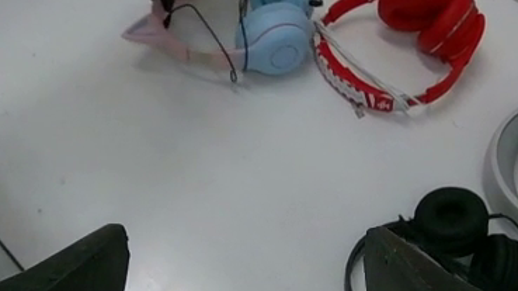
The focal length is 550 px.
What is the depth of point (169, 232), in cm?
55.1
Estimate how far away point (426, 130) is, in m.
0.63
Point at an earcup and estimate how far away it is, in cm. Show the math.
Location: (451, 220)
Edges: (425, 196), (477, 243)
Span in pixels = sqrt((477 - 425)**2 + (243 - 196)**2) = 70 px
Physical span ~ 6.7 cm
Distance from the camera = focal length * physical span / span in pixels = 550 * 6.7 / 70 = 52.6 cm
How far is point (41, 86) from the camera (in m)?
0.64
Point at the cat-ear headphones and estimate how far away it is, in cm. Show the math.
Location: (275, 30)
Edges: (129, 28), (310, 20)
Span in pixels = sqrt((310 - 129)**2 + (28 - 20)**2) = 181 px
Physical span ~ 21.8 cm
Distance from the camera = focal length * physical span / span in pixels = 550 * 21.8 / 181 = 66.2 cm
